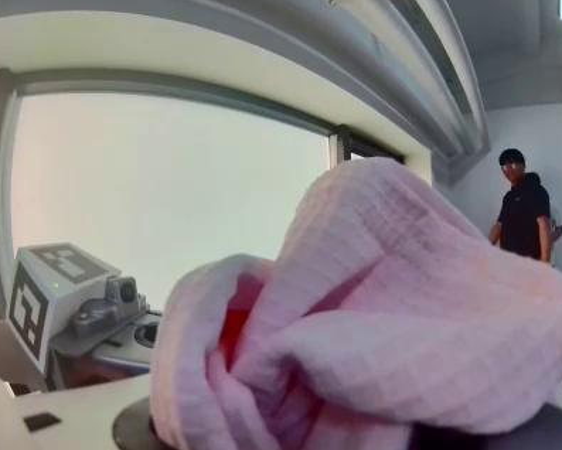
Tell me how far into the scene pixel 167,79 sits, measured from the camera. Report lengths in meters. approx. 0.74 m
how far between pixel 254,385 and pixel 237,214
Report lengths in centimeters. approx. 93 cm
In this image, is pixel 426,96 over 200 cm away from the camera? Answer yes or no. no
